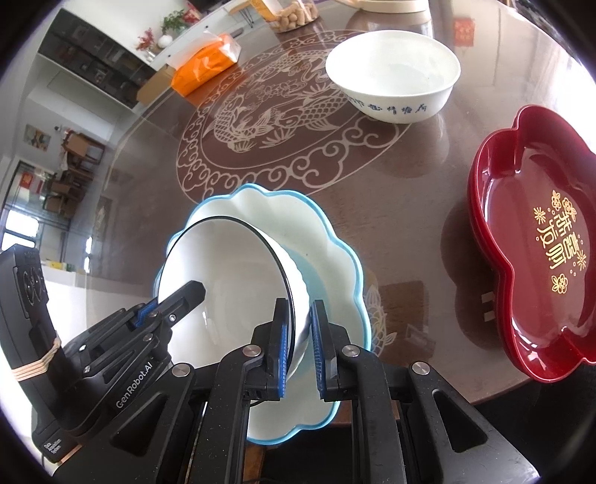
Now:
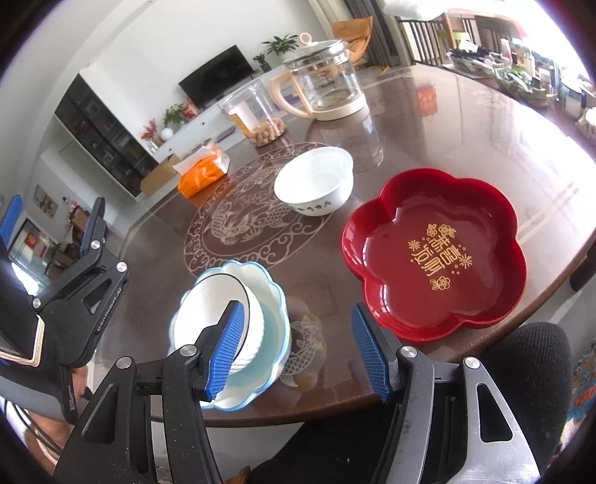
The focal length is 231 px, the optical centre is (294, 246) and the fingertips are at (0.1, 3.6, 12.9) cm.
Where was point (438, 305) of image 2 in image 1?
[555, 317]
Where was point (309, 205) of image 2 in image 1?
[392, 104]
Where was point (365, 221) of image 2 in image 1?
[496, 156]
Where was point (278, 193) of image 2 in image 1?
[333, 77]
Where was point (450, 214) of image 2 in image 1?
[570, 187]
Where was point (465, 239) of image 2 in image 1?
[580, 229]
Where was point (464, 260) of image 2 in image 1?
[581, 259]
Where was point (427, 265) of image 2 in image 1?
[552, 252]
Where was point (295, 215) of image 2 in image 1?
[350, 115]
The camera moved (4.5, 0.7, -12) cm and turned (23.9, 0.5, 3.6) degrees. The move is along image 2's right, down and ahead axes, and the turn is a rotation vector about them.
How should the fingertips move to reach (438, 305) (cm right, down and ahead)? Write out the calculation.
In image 1: (555, 317)
Lens distortion: too large to triangulate
Depth ≈ 16.9 cm
Right of the camera ≈ 12.7 cm
Down from the camera ≈ 5.2 cm
Offset = (right, down, depth) − fingertips = (12.7, 5.2, 16.9) − (0.1, 3.6, 12.9) = (12.6, 1.6, 4.0) cm
Would the fingertips close on that exact spot? no
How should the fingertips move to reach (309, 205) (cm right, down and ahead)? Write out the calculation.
In image 1: (392, 104)
Lens distortion: too large to triangulate
Depth ≈ 27.5 cm
Right of the camera = (x − centre x) × depth / focal length = (309 − 294) × 27.5 / 231 = 1.8 cm
Down from the camera = (y − centre y) × depth / focal length = (205 − 246) × 27.5 / 231 = -4.9 cm
Offset = (right, down, depth) − fingertips = (1.8, -4.9, 27.5) − (0.1, 3.6, 12.9) = (1.7, -8.5, 14.6) cm
Would the fingertips close on that exact spot? no
